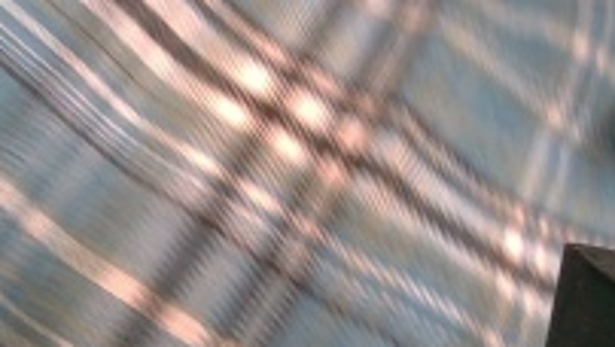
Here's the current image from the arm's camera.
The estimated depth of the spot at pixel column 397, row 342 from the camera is 11.0 cm.
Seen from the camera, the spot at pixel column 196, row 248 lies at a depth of 10.9 cm.
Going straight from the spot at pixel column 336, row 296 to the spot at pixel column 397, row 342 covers 1.2 cm.
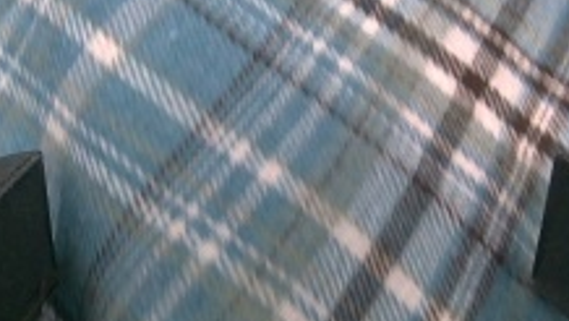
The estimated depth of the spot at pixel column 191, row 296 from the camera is 9.0 cm.
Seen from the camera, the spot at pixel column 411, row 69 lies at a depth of 11.2 cm.
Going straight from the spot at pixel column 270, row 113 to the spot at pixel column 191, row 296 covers 3.5 cm.
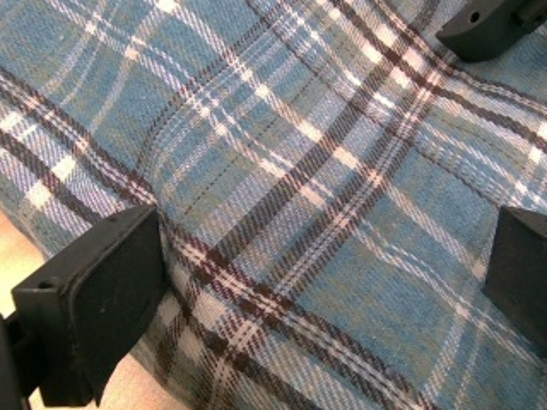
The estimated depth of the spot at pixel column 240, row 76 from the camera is 10.3 cm.
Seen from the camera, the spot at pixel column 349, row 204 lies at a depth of 9.5 cm.
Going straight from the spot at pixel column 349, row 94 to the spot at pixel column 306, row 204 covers 3.8 cm.
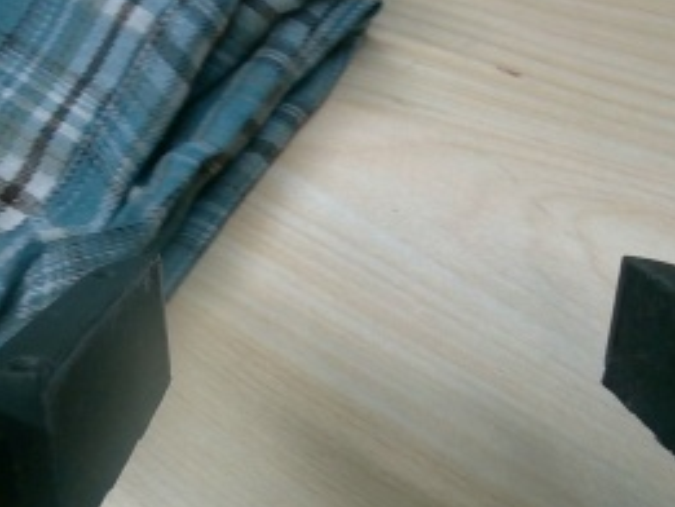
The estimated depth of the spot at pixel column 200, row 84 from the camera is 15.9 cm.
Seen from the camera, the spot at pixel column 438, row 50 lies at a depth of 17.8 cm.
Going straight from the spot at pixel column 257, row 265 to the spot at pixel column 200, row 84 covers 5.5 cm.
